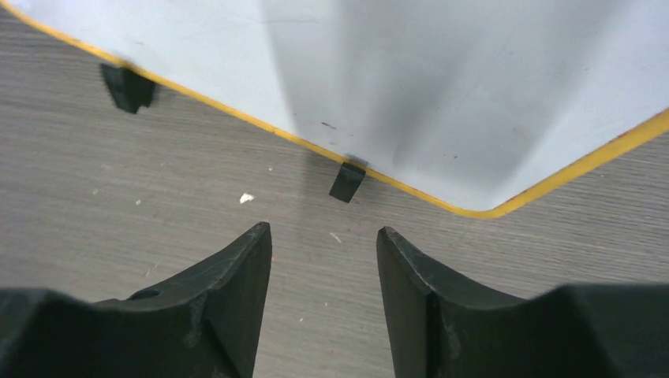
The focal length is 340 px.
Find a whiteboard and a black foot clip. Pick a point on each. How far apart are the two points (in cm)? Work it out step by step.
Whiteboard: at (483, 96), depth: about 10.8 cm
Black foot clip: at (131, 88), depth: about 19.4 cm
Difference in the image plane: about 16.6 cm
Depth difference = 19.4 - 10.8 = 8.6 cm
Distance = sqrt(difference in the image plane^2 + depth difference^2) = sqrt(16.6^2 + 8.6^2) = 18.7 cm
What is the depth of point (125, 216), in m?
0.248
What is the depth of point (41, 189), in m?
0.254
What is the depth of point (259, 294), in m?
0.120
